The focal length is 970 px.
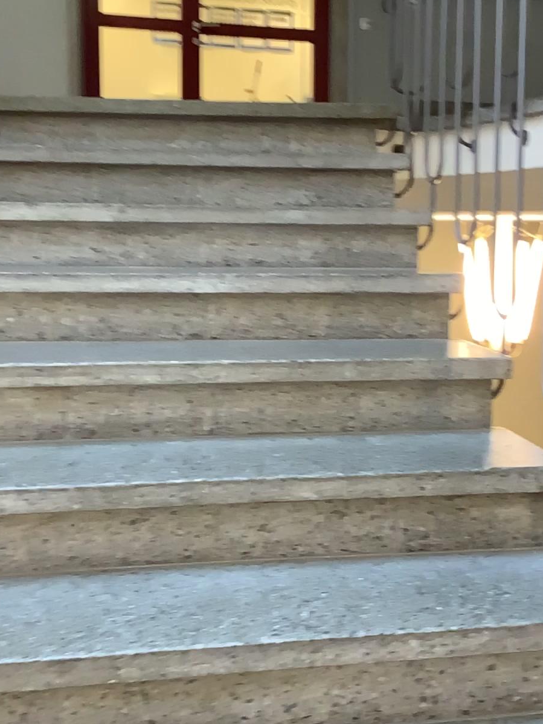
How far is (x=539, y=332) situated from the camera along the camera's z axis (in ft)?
6.60

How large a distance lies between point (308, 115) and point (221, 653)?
6.97 feet

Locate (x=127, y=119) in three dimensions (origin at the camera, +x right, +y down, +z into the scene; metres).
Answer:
(-0.47, -0.78, 3.08)

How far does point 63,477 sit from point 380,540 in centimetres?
60

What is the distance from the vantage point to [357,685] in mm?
1533

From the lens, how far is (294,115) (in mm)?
3168

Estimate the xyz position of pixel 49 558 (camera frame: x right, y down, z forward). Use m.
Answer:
(-0.39, 0.34, 1.72)

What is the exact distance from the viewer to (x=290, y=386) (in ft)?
6.74

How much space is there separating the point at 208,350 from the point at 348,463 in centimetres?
43

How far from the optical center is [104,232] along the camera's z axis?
2.52m

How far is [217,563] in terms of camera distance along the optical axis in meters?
1.76

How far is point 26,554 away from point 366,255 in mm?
1228

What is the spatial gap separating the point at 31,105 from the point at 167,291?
1219 mm

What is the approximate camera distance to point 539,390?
1982mm

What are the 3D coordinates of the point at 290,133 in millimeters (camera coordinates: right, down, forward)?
(58, -731, 3039)

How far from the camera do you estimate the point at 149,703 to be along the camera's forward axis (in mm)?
1497

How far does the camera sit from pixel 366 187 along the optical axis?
2804 mm
